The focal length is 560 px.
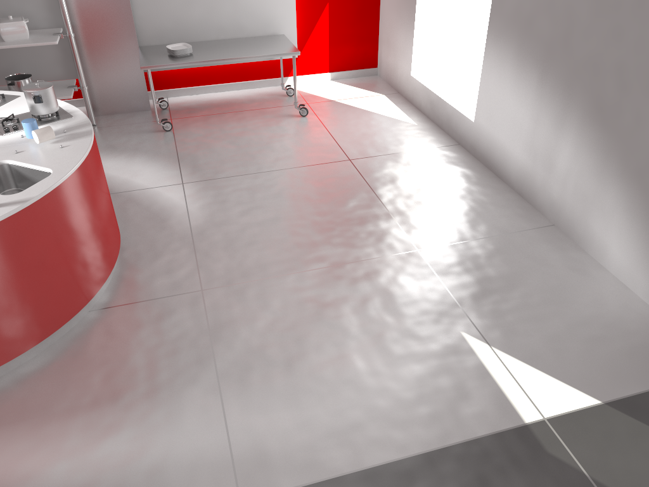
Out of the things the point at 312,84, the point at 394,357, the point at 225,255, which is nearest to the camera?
the point at 394,357

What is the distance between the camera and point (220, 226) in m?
4.23

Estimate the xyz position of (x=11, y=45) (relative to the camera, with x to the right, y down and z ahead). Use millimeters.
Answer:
(-2801, -1774, 5033)

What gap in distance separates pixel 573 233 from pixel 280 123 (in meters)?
3.12

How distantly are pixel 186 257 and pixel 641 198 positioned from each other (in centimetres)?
293

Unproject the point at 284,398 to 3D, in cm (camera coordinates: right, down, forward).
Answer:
(-20, 79, 287)

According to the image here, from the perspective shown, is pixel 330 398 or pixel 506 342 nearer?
pixel 330 398

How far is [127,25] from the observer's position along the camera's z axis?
18.6 feet

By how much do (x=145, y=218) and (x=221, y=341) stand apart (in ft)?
5.12

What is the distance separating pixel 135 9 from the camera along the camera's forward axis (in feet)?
18.6

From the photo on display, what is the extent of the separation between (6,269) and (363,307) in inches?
76.8

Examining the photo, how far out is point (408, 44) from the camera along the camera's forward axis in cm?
609

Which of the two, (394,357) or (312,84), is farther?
(312,84)

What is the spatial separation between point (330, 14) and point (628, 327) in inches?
191

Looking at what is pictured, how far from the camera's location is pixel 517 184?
4563mm

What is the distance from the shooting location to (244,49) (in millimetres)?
5691

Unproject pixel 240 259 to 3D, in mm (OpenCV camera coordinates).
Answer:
(-579, 107, 3877)

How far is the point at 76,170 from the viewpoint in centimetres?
313

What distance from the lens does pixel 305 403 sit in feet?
9.33

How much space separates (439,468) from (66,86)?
5091mm

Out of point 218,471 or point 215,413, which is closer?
point 218,471

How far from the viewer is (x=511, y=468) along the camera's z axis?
253 cm

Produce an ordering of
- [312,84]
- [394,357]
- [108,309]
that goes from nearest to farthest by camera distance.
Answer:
1. [394,357]
2. [108,309]
3. [312,84]
